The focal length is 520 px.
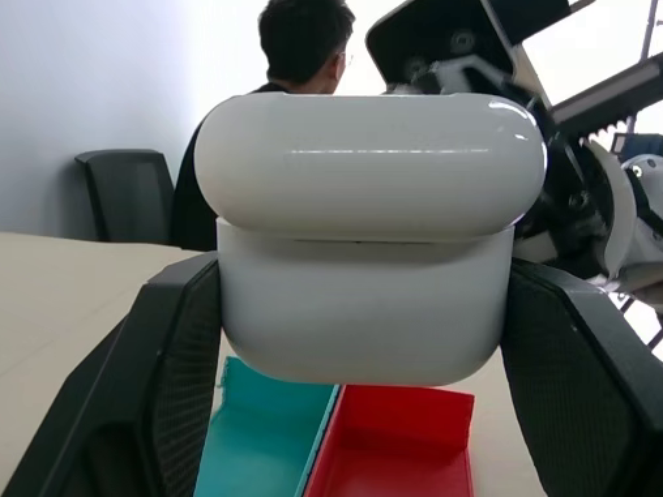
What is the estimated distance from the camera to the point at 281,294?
0.09 meters

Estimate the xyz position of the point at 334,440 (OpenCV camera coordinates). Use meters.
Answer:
(0.002, 0.110, 0.297)

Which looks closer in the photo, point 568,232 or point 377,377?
point 377,377

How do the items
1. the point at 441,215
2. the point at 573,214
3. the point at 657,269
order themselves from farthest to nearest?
the point at 657,269 > the point at 573,214 > the point at 441,215

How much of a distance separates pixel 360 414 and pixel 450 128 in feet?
0.91

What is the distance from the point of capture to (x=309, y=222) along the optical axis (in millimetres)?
79

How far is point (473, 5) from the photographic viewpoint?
6.79 inches

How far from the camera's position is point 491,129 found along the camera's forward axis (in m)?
0.08

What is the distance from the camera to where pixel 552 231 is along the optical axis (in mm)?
168

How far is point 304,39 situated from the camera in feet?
3.18

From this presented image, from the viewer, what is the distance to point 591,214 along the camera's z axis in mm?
165

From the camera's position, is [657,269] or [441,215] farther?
[657,269]

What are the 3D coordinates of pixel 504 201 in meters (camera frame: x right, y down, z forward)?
(0.025, -0.007, 0.076)

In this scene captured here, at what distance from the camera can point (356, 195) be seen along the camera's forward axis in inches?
3.00

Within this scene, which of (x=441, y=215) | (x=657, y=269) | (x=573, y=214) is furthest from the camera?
(x=657, y=269)

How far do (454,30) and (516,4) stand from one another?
21mm

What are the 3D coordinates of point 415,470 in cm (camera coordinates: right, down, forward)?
(4.9, 13.0, 30.4)

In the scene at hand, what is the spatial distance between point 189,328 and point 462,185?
0.04 meters

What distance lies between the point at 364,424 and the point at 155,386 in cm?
28.3

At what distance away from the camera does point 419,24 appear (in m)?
0.18

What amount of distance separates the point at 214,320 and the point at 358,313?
0.99 inches

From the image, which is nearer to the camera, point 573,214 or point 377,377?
point 377,377
